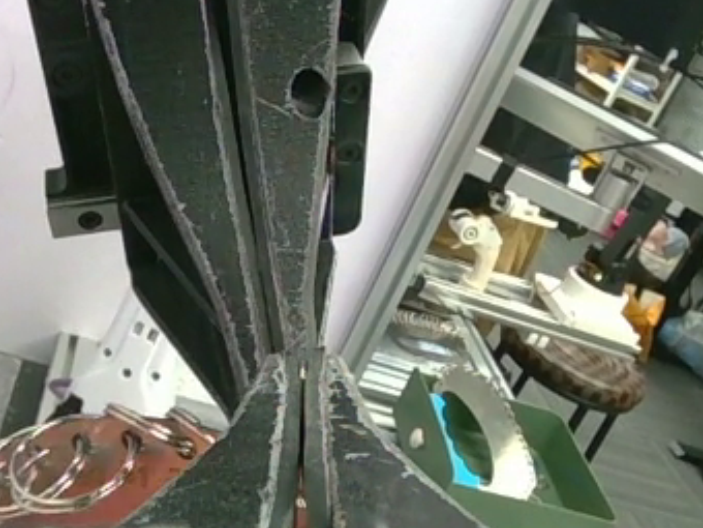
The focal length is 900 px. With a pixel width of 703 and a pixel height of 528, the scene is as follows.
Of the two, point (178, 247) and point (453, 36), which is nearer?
point (178, 247)

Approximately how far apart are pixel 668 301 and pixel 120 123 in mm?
4191

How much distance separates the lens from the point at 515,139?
101.0 cm

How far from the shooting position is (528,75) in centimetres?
96.0

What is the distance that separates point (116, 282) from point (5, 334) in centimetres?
12.6

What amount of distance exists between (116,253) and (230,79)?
2.389 feet

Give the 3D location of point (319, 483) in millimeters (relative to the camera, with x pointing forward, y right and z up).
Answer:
(94, -3, -23)

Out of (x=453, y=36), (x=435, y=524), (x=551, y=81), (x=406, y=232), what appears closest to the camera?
(x=435, y=524)

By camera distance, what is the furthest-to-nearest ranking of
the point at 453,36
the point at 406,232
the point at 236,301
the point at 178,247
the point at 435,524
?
the point at 406,232
the point at 453,36
the point at 178,247
the point at 236,301
the point at 435,524

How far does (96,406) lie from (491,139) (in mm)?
600

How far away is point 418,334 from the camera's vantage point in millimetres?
1261

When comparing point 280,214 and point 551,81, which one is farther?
point 551,81

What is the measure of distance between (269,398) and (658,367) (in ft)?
13.573

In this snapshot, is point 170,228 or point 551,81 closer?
point 170,228

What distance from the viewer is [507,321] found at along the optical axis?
1453mm

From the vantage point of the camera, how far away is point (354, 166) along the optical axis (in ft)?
0.731

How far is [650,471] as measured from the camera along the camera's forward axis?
9.939 ft

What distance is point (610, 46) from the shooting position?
96.9 cm

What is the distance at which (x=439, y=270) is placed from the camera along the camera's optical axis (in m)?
1.459

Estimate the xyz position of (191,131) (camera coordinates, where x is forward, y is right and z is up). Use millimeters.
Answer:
(169, -31, 25)

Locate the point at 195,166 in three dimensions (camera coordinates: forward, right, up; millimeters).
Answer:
(170, -30, 19)

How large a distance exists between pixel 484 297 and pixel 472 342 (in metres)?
0.167

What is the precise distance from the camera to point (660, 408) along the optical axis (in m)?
3.578
